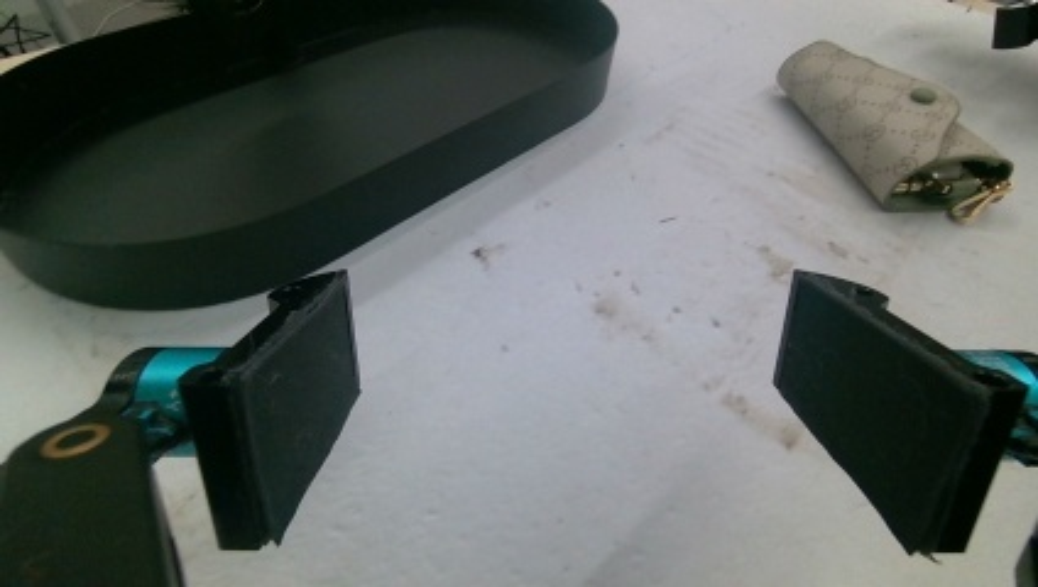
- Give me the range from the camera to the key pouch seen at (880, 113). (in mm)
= 242
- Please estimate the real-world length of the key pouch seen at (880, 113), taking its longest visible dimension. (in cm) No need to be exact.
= 12
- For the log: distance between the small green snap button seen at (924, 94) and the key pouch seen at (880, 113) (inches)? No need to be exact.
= 1
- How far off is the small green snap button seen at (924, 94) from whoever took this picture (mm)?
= 245
